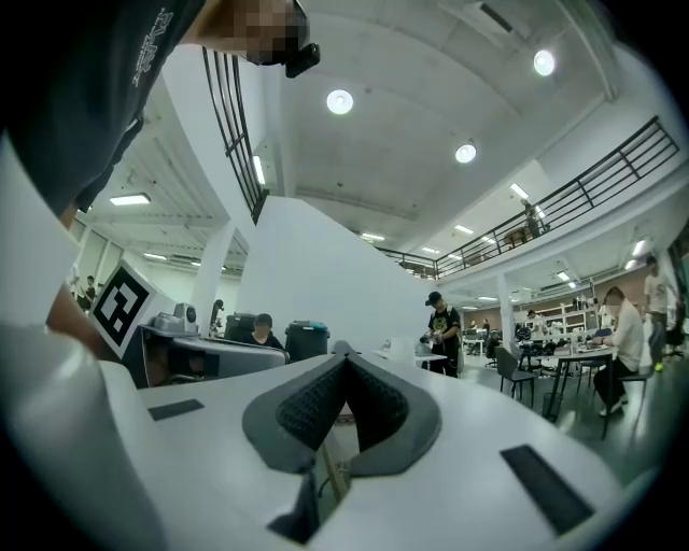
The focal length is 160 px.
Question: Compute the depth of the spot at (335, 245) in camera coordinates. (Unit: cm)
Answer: Roughly 321.9 centimeters.

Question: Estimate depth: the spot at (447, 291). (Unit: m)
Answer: Its depth is about 4.893 meters.

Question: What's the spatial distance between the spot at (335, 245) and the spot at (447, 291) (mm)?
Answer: ~4100 millimeters

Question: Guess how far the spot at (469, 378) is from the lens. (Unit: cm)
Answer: Close to 268.2 centimeters.

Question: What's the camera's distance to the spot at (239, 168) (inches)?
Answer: 84.4 inches, roughly.

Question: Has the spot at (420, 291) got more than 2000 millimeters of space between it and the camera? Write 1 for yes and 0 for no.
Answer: 1

